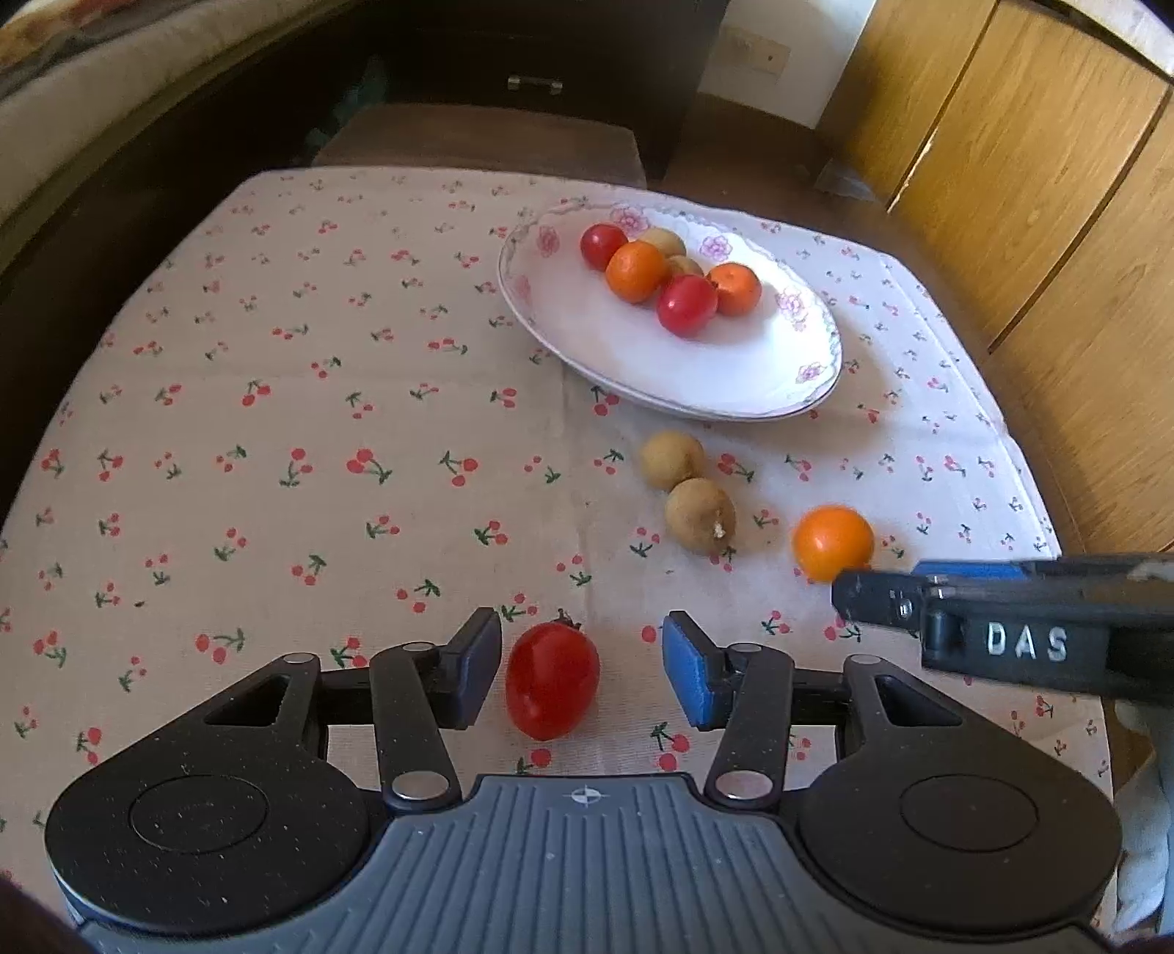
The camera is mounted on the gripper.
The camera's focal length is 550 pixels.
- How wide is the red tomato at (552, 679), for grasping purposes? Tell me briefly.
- 28 mm, roughly.
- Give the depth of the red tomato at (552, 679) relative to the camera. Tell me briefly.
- The camera is 151 mm from the red tomato at (552, 679).
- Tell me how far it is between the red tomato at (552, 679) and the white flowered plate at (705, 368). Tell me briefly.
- Close to 185 mm.
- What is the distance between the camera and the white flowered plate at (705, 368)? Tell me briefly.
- I'd estimate 274 mm.
